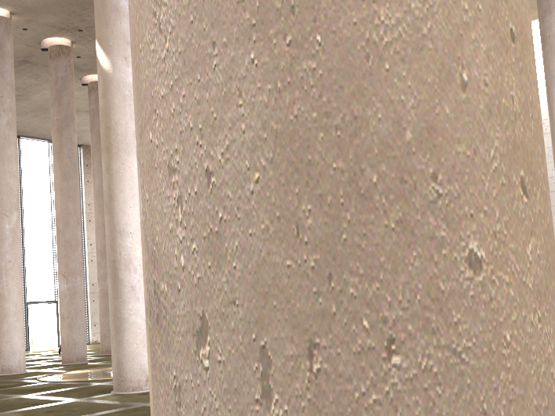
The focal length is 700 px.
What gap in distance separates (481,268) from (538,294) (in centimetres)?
14

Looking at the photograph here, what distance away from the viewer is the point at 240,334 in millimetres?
1062

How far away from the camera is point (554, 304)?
3.88ft

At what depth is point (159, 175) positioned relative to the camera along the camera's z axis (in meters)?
1.22

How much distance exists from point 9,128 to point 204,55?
20.3m

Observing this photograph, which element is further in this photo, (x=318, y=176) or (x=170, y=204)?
(x=170, y=204)

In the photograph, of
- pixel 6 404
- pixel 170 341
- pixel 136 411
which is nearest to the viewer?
pixel 170 341

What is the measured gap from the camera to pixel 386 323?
101 cm

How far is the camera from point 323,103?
3.47ft

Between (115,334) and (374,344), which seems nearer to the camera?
(374,344)

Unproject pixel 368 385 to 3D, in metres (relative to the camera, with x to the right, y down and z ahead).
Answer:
(0.13, 0.26, 1.00)

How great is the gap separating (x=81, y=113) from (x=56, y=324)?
1069 cm

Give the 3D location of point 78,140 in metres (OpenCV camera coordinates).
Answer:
(-10.27, -3.48, 35.80)

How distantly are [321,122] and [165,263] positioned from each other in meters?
0.37

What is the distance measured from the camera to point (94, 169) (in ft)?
85.3

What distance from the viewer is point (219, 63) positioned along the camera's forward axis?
1.12 m

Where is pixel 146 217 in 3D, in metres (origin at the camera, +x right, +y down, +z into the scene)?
(-0.24, 0.02, 1.28)

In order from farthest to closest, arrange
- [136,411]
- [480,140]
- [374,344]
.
1. [136,411]
2. [480,140]
3. [374,344]

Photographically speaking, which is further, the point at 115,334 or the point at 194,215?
the point at 115,334

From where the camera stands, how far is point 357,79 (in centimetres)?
106

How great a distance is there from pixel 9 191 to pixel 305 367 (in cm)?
2005

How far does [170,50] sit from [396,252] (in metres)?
0.52

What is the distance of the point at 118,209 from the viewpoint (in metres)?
13.0
